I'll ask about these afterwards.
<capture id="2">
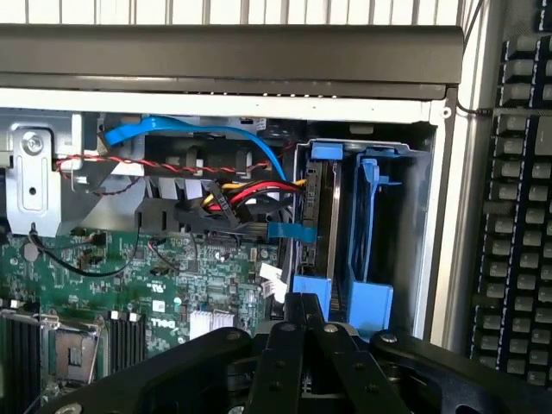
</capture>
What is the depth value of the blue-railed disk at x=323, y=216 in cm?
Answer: Roughly 19.1 cm
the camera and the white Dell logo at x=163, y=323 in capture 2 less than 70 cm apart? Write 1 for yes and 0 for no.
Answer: 1
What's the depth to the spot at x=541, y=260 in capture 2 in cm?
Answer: Roughly 28.9 cm
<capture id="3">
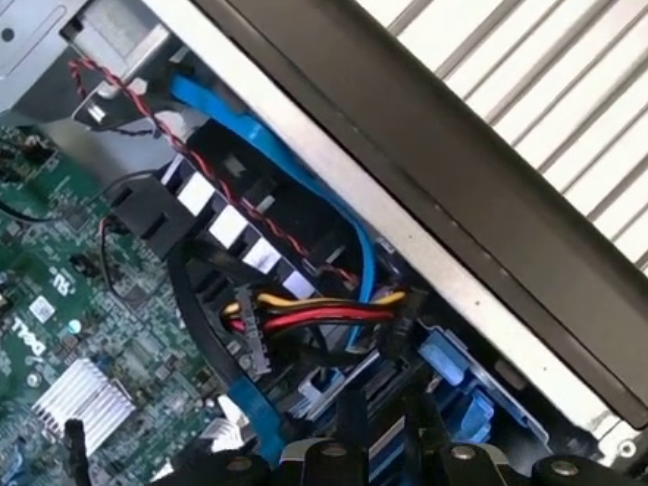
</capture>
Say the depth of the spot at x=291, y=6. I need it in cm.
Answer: Roughly 18.0 cm
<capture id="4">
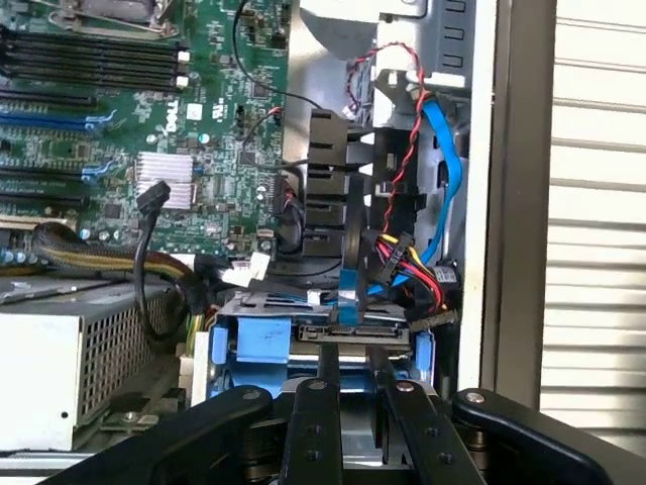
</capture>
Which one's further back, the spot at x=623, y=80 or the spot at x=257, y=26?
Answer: The spot at x=623, y=80
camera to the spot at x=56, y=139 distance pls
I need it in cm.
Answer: Roughly 32.5 cm
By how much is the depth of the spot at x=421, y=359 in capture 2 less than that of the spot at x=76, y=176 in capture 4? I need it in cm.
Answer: 22.8 cm
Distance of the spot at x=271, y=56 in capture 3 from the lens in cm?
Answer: Roughly 18.2 cm
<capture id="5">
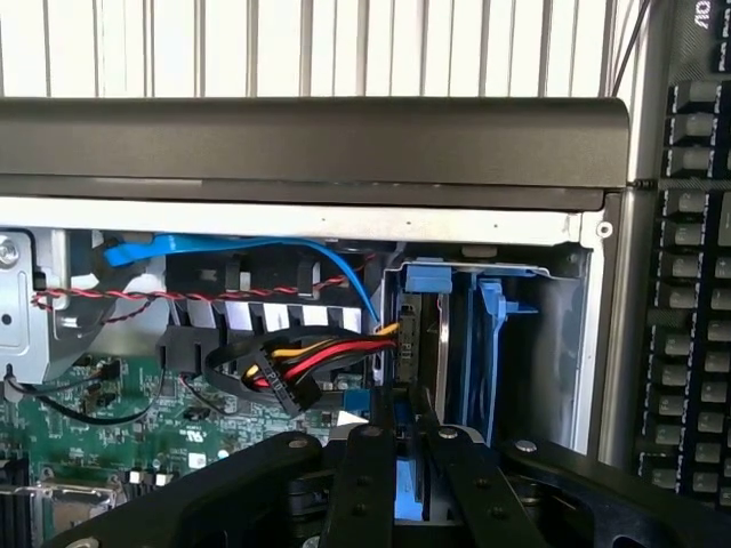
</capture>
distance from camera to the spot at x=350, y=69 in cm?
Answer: Roughly 31.9 cm
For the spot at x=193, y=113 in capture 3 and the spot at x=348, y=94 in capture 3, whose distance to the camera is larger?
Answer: The spot at x=193, y=113 in capture 3
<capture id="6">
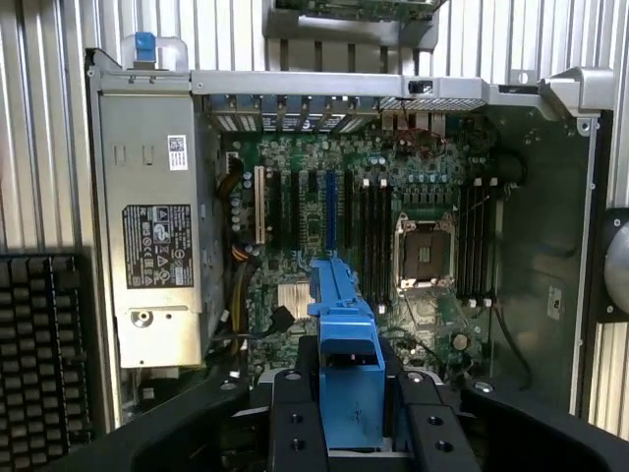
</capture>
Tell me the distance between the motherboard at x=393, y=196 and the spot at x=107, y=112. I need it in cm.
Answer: Roughly 31.0 cm
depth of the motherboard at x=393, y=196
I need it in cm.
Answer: Roughly 46.3 cm
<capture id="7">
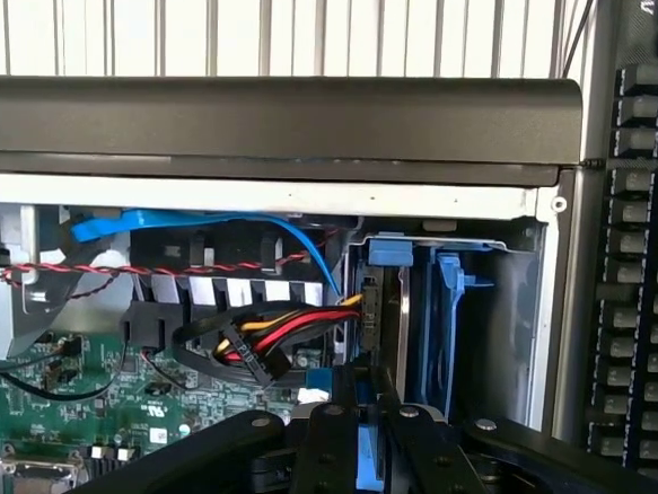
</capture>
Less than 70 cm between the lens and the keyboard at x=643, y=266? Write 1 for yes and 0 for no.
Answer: 1
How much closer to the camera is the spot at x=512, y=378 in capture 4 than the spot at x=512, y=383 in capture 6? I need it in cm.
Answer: 25.5 cm
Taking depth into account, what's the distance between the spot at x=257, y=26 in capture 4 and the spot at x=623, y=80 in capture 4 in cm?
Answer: Roughly 36.4 cm
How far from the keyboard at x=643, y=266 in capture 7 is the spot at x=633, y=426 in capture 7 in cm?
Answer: Roughly 10.6 cm
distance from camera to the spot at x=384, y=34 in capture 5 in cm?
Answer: Roughly 31.4 cm
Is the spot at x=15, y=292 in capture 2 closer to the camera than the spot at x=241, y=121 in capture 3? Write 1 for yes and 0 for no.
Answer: 0
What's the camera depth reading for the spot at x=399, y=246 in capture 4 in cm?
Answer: Roughly 17.0 cm
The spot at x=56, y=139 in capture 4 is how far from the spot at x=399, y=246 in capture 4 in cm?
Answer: Roughly 30.9 cm
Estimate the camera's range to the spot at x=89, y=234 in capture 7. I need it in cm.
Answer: Roughly 18.4 cm
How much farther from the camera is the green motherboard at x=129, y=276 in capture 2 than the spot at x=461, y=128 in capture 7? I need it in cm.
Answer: 21.1 cm
